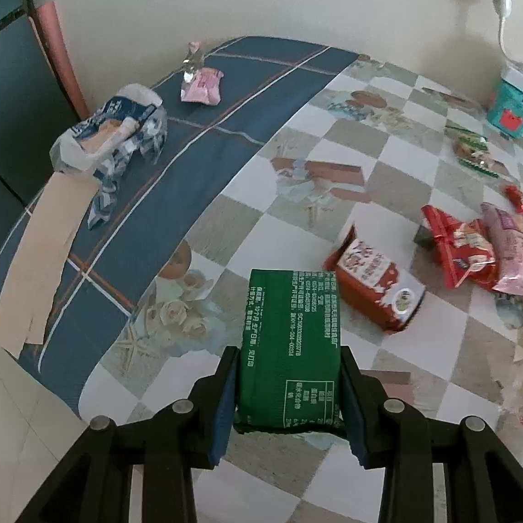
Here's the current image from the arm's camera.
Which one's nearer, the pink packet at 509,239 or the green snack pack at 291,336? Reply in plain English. In the comparison between the pink packet at 509,239 and the green snack pack at 291,336, the closer to the camera is the green snack pack.
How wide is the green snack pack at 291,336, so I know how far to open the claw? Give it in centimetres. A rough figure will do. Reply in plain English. The width across the green snack pack at 291,336 works out to 4 cm.
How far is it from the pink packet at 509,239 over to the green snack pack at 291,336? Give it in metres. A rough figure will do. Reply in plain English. The straight-line distance between the pink packet at 509,239 and the green snack pack at 291,336 is 0.23 m.
